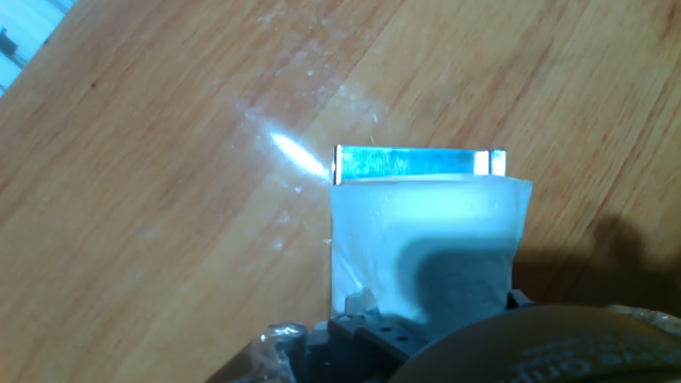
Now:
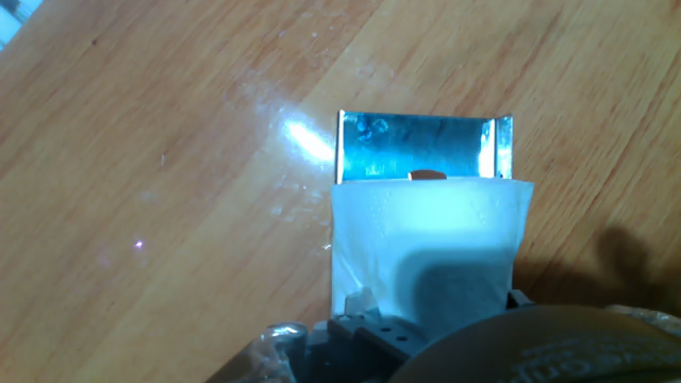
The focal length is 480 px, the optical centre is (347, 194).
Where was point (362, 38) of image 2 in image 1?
[357, 75]
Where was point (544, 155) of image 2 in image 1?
[538, 185]
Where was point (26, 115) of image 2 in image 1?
[28, 158]
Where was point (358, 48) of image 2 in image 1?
[353, 85]
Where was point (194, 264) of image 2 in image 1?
[198, 301]
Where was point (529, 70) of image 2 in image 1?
[521, 102]
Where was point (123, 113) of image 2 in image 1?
[125, 154]
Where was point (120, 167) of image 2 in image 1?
[123, 207]
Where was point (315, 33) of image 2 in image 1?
[311, 71]
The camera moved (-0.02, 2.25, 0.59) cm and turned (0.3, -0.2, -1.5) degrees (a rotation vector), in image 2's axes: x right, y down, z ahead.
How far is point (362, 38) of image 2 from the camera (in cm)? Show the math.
Match in image 1: (357, 75)
Lens distortion: small
Corrected for the turn = (357, 75) rotated by (-0.3, 0.2, 1.5) degrees = (362, 78)
Disparity in y = 78 − 38 = 40 px
Pixels from centre = 78 − 194 = -116 px
Depth = (focal length × move down − pixels from centre × move ahead) ÷ disparity = (480 × 2.25 − (-116) × 0.59) ÷ 40 = (1080 − (-68.44)) ÷ 40 = 1148.44 ÷ 40 = 28.7 cm
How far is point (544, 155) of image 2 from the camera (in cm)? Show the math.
Match in image 1: (538, 185)
Lens distortion: small
Corrected for the turn = (538, 185) rotated by (-0.3, 0.2, 1.5) degrees = (540, 193)
Disparity in y = 193 − 155 = 38 px
Pixels from centre = 193 − 194 = -1 px
Depth = (focal length × move down − pixels from centre × move ahead) ÷ disparity = (480 × 2.25 − (-1) × 0.59) ÷ 38 = (1080 − (-0.59)) ÷ 38 = 1080.59 ÷ 38 = 28.4 cm
